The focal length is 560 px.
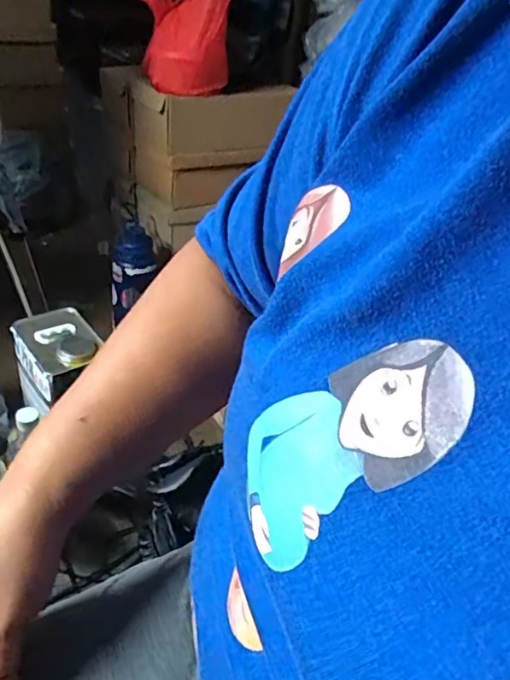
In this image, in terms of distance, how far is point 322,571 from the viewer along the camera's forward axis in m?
0.17

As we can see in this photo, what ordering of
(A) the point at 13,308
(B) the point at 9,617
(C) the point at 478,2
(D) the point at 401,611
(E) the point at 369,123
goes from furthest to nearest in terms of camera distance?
1. (A) the point at 13,308
2. (B) the point at 9,617
3. (E) the point at 369,123
4. (C) the point at 478,2
5. (D) the point at 401,611

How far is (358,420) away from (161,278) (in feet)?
0.69

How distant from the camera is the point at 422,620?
14.5 cm

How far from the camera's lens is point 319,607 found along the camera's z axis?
165 millimetres

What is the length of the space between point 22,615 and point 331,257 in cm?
22.2

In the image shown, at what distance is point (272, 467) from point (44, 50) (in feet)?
6.07

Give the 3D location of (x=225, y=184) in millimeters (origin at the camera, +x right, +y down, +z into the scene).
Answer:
(-59, -316, 1150)

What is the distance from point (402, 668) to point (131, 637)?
220 millimetres

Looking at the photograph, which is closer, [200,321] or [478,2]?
[478,2]

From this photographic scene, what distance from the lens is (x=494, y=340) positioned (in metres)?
0.17

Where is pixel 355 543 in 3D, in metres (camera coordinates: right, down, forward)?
(0.029, 0.059, 0.162)

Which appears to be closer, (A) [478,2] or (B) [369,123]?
(A) [478,2]

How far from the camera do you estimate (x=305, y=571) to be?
171 mm

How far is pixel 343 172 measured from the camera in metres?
0.22

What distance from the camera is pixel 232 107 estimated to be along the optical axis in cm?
108.6

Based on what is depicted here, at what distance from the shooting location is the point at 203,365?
33.6cm

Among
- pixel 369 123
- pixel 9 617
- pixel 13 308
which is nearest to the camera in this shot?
pixel 369 123

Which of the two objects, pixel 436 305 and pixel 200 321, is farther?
pixel 200 321

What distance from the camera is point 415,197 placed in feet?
0.63

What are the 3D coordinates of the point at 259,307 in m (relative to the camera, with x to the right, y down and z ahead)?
(0.002, -0.019, 0.330)

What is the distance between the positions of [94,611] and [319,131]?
0.946 ft

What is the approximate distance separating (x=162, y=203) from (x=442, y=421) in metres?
1.01
